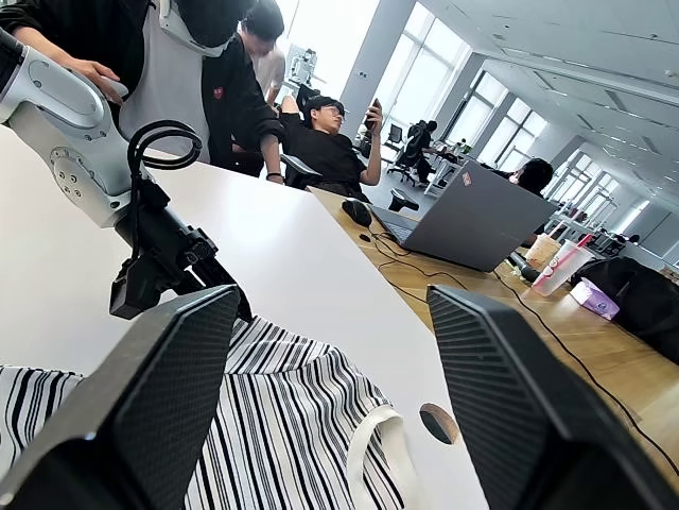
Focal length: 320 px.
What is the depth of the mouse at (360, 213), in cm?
83.4
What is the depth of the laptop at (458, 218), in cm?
76.0
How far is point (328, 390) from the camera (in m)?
0.317
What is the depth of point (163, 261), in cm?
27.3
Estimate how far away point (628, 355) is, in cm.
88.2
